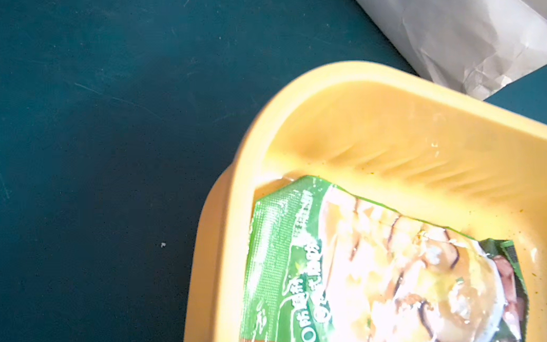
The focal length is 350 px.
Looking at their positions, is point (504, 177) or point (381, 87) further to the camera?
point (504, 177)

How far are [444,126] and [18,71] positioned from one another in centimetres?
19.5

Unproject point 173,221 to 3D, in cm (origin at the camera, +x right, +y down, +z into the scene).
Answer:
(-5.1, 2.4, 17.4)

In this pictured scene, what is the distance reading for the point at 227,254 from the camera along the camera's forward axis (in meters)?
0.08

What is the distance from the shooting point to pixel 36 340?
0.14 meters

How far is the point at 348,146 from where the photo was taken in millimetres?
152

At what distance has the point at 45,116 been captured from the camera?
162 millimetres

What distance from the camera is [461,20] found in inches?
8.55

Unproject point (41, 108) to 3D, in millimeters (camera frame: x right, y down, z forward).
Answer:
(-117, -29, 162)

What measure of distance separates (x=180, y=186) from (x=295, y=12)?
13.5 cm

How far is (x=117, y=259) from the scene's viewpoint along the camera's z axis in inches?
6.29

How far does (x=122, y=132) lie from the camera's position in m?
0.17

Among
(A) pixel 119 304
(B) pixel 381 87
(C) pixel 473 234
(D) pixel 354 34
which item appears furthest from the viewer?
(D) pixel 354 34

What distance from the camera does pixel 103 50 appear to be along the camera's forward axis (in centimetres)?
18.1

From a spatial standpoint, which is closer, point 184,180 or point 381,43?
point 184,180

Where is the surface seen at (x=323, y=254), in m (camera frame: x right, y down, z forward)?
(0.018, 0.031, 0.147)

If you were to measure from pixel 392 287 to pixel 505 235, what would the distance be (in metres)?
0.09

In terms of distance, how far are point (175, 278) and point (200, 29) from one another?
0.13m

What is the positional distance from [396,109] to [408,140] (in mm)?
23

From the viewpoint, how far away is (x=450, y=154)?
157 millimetres

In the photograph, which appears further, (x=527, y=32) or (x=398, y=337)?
(x=527, y=32)

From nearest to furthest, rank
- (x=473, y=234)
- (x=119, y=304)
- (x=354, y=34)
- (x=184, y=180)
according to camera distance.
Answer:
(x=119, y=304)
(x=184, y=180)
(x=473, y=234)
(x=354, y=34)

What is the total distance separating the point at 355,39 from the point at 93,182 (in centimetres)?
18.8
